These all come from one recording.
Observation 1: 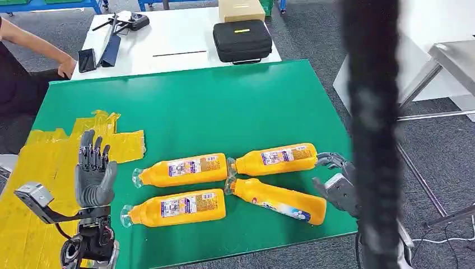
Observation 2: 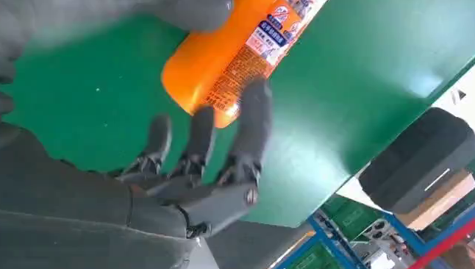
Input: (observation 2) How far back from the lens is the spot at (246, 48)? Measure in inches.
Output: About 11.0 in.
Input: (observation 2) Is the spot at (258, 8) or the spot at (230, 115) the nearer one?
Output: The spot at (258, 8).
